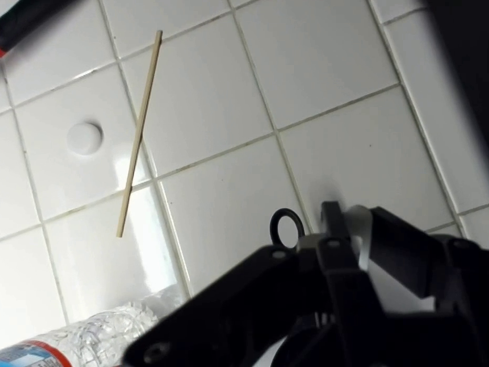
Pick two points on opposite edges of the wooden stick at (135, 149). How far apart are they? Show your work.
True size ≈ 18.3 cm
Edge pixels: (118, 237), (159, 30)
Size in pixels = √((159 - 118)² + (237 - 30)²) = 211 px
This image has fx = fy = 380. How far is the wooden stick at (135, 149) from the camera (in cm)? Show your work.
Depth = focal length × true size / size in pixels = 380 × 18.3 / 211 = 33.0 cm
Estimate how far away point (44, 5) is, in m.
0.34
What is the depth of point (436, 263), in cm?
12.2
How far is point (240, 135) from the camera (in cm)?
31.6
